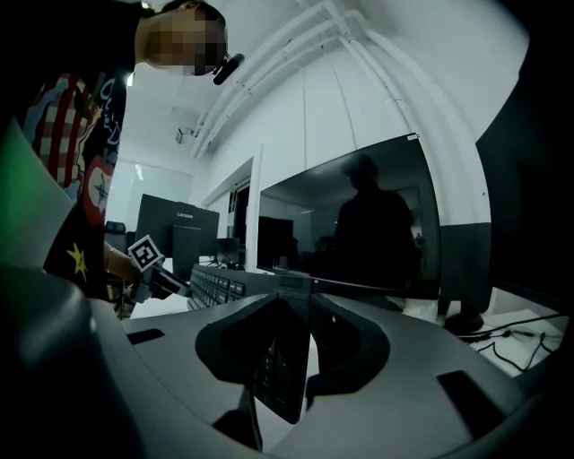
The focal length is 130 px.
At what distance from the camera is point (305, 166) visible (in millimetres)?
756

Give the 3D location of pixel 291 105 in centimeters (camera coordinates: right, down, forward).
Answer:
(-1.5, -107.8, 93.6)

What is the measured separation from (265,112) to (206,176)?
2.279 meters

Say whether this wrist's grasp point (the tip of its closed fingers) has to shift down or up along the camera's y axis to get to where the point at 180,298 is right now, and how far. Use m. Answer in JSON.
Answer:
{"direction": "down", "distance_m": 0.208}

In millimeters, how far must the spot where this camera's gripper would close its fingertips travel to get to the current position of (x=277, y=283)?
10

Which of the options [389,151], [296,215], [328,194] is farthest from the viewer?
[296,215]

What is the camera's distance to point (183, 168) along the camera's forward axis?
92.99 inches

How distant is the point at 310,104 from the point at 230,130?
203.2cm

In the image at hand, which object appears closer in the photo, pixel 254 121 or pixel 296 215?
pixel 296 215

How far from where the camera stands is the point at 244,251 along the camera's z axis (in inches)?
41.52

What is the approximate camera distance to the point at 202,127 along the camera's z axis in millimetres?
1730

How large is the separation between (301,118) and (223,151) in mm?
1812

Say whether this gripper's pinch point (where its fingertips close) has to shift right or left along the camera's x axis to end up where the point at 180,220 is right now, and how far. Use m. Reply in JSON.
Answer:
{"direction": "left", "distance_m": 0.654}

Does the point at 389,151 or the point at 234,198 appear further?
the point at 234,198

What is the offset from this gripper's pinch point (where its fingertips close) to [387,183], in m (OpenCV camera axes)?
(0.219, -0.156, 0.153)

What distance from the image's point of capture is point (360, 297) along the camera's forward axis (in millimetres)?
372

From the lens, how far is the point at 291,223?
459mm

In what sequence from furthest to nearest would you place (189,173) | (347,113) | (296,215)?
1. (189,173)
2. (347,113)
3. (296,215)

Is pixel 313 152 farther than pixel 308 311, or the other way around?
pixel 313 152

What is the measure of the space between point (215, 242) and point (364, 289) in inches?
38.68

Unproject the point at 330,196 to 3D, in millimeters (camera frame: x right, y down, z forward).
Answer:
(105, -89, 363)

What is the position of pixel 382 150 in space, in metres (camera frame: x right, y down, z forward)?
(0.217, -0.191, 0.265)

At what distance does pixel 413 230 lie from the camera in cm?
21.9

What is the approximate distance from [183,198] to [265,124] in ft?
7.971

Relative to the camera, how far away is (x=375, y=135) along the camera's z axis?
491 mm

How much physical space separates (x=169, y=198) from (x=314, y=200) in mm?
3187

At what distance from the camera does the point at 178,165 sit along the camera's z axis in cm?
227.8
